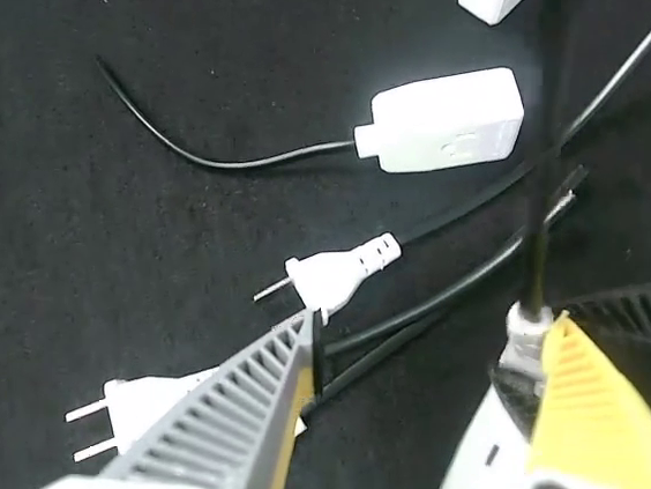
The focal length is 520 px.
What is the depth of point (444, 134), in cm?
17.6
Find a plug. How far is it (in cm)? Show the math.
Position in the image: (458, 119)
Endpoints: (355, 136), (523, 110)
Size in pixels = sqrt((523 - 355)^2 + (136 - 110)^2) = 170 px
Actual size: about 5.6 cm
Depth = focal length * actual size / size in pixels = 520 * 5.6 / 170 = 17.1 cm
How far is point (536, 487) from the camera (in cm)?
6.7
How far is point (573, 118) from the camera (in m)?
0.199
